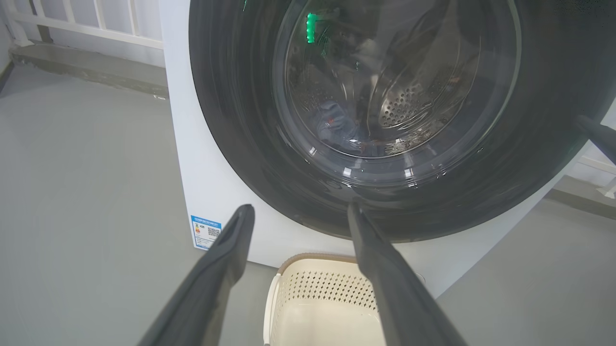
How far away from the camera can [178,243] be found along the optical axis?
0.542m

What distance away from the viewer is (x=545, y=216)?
932 millimetres

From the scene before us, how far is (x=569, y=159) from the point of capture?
249 millimetres

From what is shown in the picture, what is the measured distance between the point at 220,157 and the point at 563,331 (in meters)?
0.885

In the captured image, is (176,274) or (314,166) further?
(176,274)

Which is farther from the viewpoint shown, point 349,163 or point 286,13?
point 349,163

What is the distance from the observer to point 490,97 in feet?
0.904

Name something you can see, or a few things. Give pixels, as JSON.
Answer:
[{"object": "clothes", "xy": [337, 127]}]

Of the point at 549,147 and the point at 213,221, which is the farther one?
the point at 213,221

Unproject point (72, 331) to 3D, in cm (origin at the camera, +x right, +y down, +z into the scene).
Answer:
(-40.1, 28.0, 37.0)

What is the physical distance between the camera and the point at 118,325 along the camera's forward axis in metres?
0.395

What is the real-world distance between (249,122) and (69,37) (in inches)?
53.98

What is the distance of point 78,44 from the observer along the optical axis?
1039mm

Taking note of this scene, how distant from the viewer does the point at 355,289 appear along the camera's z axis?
1.594ft

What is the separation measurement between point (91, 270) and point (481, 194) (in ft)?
2.300

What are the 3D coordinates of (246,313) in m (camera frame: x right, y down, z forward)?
(-0.121, 0.288, 0.457)

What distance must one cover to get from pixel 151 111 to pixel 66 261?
0.668 m

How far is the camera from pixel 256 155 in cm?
31.8
